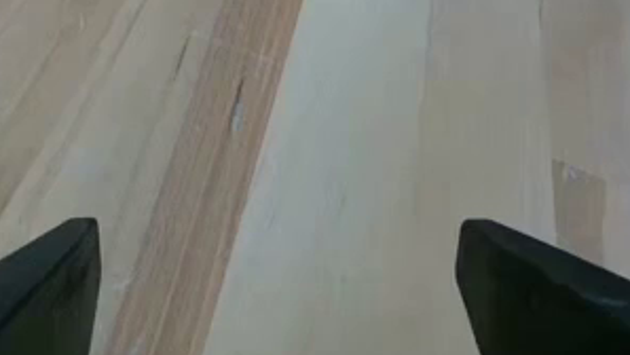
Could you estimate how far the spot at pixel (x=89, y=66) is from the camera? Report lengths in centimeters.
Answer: Depth: 18.2 cm.
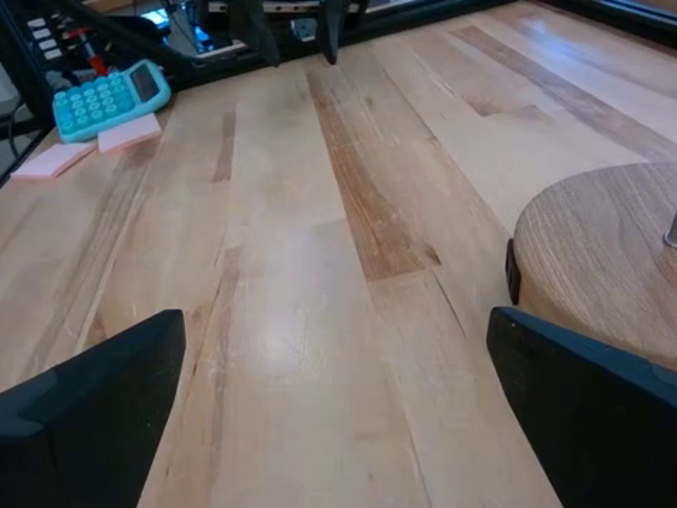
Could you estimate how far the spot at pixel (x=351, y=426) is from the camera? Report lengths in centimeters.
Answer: Depth: 21.4 cm.
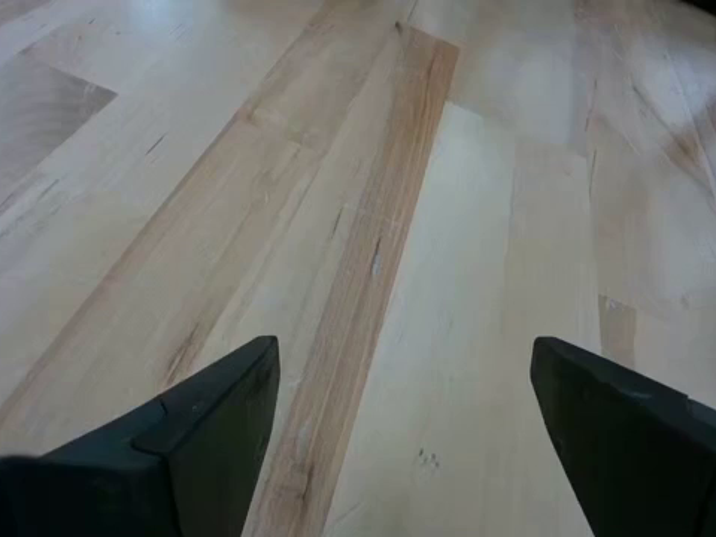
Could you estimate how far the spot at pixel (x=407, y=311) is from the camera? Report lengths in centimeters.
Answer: Depth: 18.7 cm.
